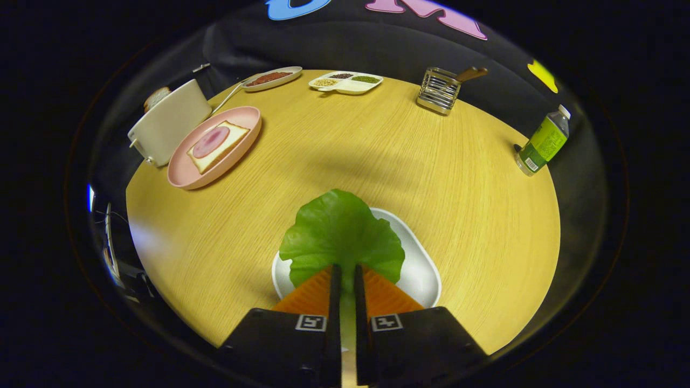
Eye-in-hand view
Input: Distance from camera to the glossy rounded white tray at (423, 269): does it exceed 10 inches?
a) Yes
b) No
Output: b) No
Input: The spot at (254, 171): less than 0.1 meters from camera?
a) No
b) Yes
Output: a) No
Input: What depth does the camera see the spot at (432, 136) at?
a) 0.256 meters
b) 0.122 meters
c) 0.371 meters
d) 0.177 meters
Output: a) 0.256 meters
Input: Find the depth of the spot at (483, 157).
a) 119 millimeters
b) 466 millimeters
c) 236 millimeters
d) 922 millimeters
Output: c) 236 millimeters
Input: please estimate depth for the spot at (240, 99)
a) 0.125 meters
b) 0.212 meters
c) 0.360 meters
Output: c) 0.360 meters
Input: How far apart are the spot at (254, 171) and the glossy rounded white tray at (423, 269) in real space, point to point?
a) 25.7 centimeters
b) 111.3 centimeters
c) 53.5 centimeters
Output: a) 25.7 centimeters
